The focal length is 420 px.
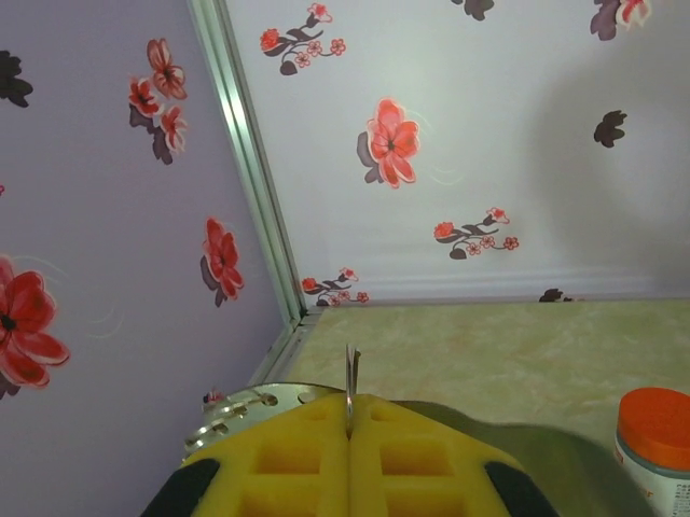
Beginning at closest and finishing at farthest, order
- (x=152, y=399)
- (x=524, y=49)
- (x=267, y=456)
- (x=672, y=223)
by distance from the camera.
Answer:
(x=267, y=456)
(x=152, y=399)
(x=524, y=49)
(x=672, y=223)

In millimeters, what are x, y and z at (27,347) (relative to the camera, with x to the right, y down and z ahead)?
(-251, 71, 331)

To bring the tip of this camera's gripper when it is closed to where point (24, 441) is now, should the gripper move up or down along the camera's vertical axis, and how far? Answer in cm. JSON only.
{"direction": "down", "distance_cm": 11.2}

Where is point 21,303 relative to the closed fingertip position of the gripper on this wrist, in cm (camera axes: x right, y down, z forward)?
(-25.5, 0.6, 23.4)

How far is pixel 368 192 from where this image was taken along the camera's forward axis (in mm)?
619

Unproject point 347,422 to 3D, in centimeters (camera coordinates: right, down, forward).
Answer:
(0.0, 3.0, 7.7)

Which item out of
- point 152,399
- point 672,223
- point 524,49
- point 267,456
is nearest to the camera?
point 267,456

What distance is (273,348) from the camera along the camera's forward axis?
2.201 ft

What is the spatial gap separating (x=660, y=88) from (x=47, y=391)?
67.7cm

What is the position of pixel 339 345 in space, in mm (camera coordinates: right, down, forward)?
(-8, 121, 588)

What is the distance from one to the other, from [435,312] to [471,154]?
0.740 ft

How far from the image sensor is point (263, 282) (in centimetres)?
67.3

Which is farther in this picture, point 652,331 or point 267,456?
point 652,331

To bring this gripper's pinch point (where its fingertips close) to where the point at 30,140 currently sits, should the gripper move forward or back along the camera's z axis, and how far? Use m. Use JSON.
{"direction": "forward", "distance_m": 0.247}

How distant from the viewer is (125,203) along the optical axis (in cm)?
43.0

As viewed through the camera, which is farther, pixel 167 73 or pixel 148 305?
pixel 167 73

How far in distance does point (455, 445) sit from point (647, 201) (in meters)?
0.58

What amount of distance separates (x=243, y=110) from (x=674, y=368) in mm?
603

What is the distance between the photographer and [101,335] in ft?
1.29

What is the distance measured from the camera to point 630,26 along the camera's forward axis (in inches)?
17.75

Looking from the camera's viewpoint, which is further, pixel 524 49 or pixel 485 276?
pixel 485 276

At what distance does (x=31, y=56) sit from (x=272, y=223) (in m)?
0.37

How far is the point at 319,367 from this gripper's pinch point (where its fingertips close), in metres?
0.47

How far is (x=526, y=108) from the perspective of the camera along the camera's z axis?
20.19 inches

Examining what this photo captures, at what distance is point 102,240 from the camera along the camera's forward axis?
402 millimetres

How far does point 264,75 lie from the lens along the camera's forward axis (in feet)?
1.92

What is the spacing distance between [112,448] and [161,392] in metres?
0.07
